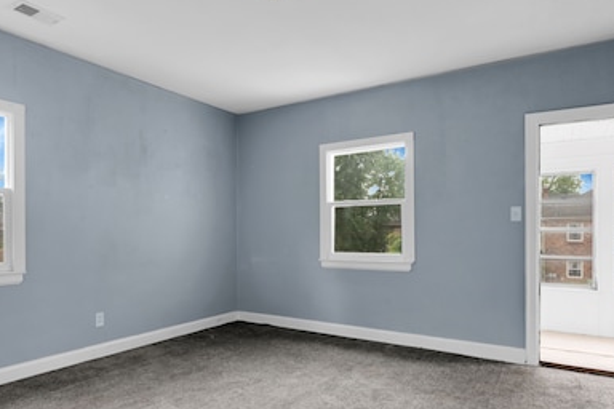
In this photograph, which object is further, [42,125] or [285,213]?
[285,213]

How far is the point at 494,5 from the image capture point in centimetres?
320

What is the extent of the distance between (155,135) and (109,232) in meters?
1.13

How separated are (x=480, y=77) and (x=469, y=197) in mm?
1051

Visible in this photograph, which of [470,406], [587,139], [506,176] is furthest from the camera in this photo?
[587,139]

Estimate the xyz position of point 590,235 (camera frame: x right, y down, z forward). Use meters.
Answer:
(3.46, 0.41, 5.99)

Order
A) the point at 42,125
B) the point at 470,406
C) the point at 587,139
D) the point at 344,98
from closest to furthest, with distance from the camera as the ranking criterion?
the point at 470,406 < the point at 42,125 < the point at 344,98 < the point at 587,139

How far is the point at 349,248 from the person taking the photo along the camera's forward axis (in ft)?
16.4

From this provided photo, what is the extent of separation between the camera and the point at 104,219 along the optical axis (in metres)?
3.96

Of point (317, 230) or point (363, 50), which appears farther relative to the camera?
point (317, 230)

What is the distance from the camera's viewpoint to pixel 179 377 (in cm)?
336

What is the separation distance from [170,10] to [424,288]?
3198mm

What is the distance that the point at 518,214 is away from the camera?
405 centimetres

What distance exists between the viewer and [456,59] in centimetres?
413

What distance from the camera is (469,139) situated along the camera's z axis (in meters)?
4.31

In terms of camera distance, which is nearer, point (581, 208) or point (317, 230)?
point (317, 230)

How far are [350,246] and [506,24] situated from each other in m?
2.47

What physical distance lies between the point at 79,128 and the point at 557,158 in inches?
219

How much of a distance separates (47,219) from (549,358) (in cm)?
454

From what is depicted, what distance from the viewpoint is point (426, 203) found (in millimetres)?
4480

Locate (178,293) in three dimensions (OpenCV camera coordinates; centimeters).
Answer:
(-137, 95, 471)

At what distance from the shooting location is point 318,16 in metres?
3.24

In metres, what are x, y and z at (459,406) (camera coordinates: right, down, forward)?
(0.96, 1.30, 2.94)
